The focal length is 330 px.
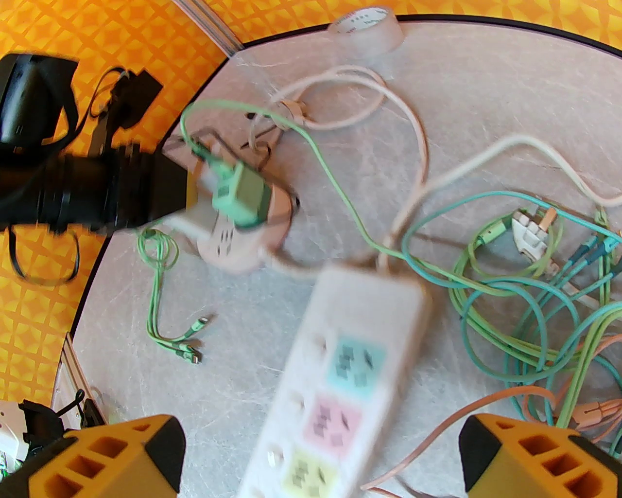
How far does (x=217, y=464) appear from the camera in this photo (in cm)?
24.1

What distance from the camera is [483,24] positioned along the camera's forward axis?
29.3 cm

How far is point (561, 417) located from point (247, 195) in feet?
0.933

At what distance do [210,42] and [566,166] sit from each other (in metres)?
0.724

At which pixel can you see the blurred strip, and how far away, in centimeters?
(340, 378), 19.5 centimeters

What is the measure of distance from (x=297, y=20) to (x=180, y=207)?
471 mm

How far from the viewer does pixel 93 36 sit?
1.226 feet

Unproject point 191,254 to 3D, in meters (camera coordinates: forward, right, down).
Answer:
(0.361, -0.141, -0.012)

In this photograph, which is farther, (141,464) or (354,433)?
(354,433)

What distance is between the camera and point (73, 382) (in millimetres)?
426

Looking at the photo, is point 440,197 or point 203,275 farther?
point 203,275

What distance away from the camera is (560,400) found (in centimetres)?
14.4

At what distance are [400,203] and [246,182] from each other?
0.131m

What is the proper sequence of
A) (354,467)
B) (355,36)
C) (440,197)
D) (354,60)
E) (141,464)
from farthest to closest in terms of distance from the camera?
(354,60), (355,36), (440,197), (354,467), (141,464)

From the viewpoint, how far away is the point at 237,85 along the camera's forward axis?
0.493 metres

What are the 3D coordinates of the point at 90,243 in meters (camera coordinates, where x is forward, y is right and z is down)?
(0.520, -0.433, -0.043)

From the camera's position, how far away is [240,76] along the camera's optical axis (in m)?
0.506

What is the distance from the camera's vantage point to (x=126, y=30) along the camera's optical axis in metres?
0.420
